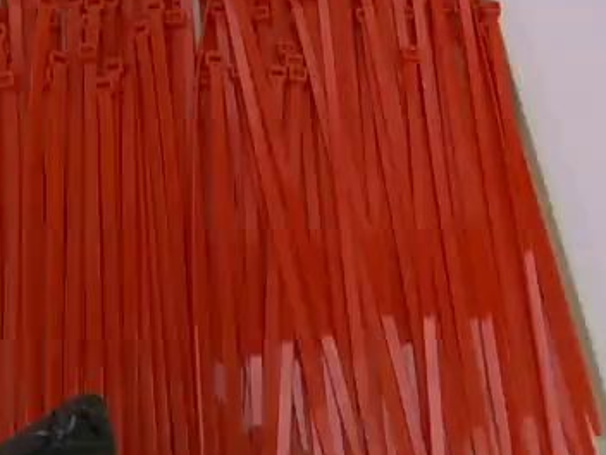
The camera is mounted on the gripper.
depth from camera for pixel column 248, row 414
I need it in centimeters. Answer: 29.3
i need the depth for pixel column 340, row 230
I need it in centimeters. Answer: 31.0
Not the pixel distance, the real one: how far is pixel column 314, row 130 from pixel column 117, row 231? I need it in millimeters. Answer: 102
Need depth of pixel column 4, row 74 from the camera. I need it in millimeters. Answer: 326
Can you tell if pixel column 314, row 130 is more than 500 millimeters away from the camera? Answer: No
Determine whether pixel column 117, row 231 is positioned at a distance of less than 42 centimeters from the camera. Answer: Yes
